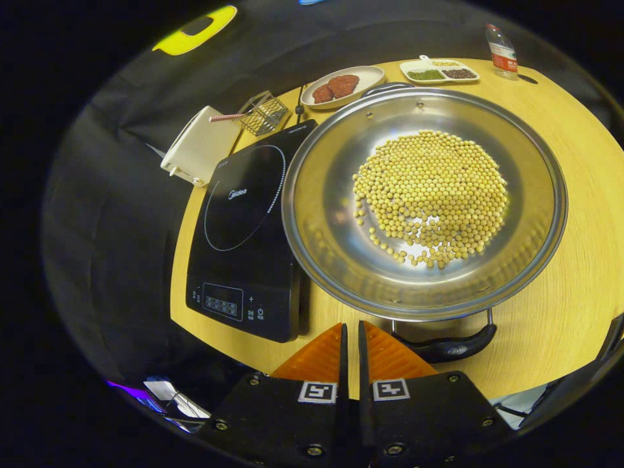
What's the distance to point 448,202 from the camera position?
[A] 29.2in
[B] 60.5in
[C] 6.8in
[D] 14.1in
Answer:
C
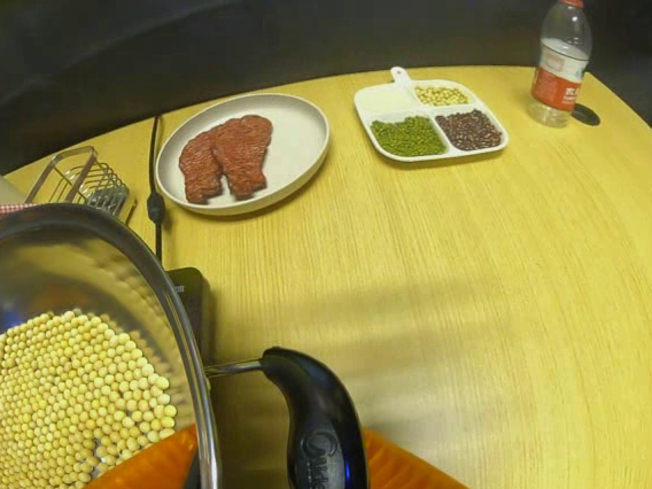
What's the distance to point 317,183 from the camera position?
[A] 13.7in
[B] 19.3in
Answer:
A
